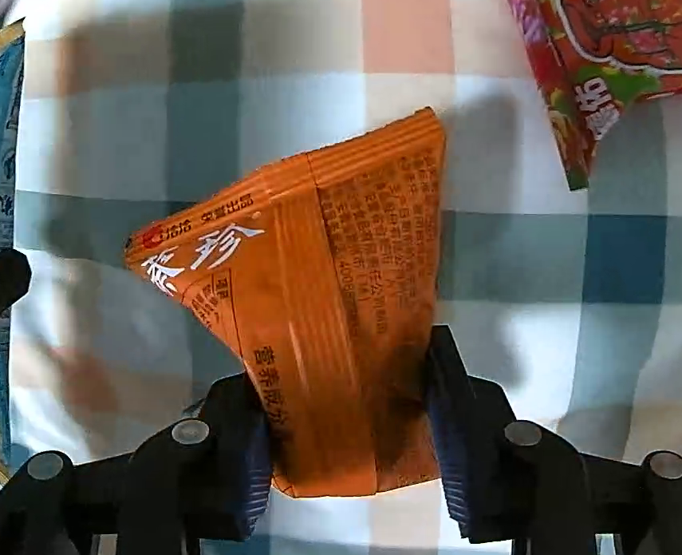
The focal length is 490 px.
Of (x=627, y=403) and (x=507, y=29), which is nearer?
(x=507, y=29)

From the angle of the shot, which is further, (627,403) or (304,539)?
(304,539)

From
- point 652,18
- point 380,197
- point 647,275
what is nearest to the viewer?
point 380,197

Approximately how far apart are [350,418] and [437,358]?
0.80 inches

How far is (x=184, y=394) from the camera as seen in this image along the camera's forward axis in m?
0.187

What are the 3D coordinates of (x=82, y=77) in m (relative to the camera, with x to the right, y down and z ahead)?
(-0.105, -0.076, 0.166)

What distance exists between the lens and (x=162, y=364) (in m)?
0.185

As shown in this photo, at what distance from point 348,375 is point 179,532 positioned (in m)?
0.042

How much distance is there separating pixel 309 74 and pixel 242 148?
0.109ft

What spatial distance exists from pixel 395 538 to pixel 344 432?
0.398 ft

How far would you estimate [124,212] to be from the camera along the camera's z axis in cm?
17.3

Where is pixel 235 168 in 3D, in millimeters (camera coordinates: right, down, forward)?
(-35, -36, 158)

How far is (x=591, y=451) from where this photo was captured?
159mm

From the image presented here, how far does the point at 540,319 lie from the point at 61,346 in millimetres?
197

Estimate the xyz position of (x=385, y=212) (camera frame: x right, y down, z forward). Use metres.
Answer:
(0.008, -0.011, 0.084)

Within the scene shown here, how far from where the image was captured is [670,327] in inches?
5.50

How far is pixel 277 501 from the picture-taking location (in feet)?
0.612

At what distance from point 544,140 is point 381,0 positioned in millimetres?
67

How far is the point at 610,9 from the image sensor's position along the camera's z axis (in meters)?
0.116

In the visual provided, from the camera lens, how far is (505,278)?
0.486ft

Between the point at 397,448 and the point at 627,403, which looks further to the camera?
the point at 627,403

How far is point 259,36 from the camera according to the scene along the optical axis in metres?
0.146

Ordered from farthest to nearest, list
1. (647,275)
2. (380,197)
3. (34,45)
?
(34,45) > (647,275) > (380,197)
